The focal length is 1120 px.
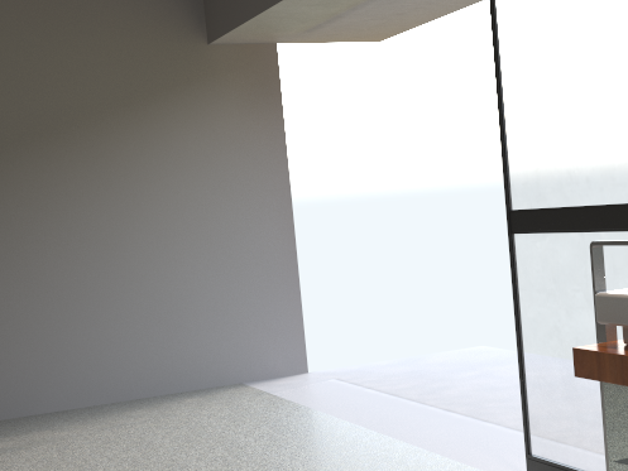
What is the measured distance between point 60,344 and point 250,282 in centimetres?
133

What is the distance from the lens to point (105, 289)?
294 inches

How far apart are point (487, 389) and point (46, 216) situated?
3.01 meters

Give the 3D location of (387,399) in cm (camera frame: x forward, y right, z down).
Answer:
(655, 43, 97)

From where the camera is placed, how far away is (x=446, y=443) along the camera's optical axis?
520 cm

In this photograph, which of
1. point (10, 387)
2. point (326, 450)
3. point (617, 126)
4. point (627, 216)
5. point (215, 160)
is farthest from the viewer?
point (215, 160)

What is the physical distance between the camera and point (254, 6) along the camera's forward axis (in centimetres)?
676

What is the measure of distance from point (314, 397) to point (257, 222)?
1.48 metres

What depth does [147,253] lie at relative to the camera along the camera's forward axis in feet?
24.8

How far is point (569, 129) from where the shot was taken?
642cm

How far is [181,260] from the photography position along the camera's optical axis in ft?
25.1

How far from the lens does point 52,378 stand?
734 centimetres

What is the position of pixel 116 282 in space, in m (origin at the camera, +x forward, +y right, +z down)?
(7.49, -1.28, 0.31)

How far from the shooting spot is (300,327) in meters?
7.94

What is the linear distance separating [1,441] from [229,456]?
1708 mm

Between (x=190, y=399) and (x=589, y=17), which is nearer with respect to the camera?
(x=589, y=17)

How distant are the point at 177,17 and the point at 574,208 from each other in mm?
4355

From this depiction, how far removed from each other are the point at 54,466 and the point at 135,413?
135 cm

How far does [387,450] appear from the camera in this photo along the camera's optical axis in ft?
17.1

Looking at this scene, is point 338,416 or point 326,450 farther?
point 338,416

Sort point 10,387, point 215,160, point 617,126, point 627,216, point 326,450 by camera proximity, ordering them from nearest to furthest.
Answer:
point 627,216 < point 326,450 < point 617,126 < point 10,387 < point 215,160

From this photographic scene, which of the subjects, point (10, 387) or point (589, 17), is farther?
point (10, 387)

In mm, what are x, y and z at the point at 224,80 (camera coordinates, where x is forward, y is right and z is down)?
(7765, -600, -1051)
